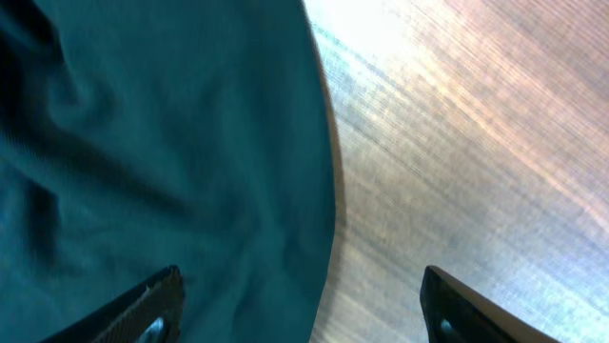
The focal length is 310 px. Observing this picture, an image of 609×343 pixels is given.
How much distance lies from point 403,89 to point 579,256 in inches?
4.55

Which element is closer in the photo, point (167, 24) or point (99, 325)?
point (99, 325)

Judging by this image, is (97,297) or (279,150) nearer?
(279,150)

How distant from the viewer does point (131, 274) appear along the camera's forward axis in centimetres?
17.2

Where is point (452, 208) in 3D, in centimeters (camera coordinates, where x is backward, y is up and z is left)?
(-14.9, -1.7, -7.2)

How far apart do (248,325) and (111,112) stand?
13.4 centimetres

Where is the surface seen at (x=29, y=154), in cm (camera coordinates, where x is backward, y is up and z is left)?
(-16.6, 1.0, 15.0)

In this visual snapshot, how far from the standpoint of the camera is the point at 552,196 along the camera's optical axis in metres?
0.144

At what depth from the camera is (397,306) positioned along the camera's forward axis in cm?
15.6

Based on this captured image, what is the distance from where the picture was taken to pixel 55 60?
16.3 cm

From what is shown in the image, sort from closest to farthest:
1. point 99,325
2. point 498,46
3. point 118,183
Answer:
1. point 99,325
2. point 498,46
3. point 118,183

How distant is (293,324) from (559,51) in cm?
18.3

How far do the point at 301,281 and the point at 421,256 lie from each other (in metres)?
0.062

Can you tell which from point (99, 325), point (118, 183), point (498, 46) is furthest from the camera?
point (118, 183)

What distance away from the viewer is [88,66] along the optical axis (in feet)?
0.519

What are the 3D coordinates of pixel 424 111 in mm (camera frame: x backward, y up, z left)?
(-147, 29, -57)

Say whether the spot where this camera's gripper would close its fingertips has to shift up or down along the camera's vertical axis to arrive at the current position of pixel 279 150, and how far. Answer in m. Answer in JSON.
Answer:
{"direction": "up", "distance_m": 0.045}

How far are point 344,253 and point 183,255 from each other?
8.6 centimetres

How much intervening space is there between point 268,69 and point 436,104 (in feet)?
0.269

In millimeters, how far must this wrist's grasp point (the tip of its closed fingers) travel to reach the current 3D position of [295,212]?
63

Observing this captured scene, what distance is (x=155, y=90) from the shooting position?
0.158 m

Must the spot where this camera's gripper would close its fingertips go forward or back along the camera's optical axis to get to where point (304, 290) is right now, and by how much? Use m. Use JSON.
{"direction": "forward", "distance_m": 0.065}

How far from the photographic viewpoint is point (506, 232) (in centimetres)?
14.8

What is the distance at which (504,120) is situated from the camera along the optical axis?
0.472ft

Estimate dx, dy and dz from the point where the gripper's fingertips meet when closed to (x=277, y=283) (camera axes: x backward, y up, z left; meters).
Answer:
(-0.066, -0.024, 0.013)

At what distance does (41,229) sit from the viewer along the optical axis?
6.80 inches
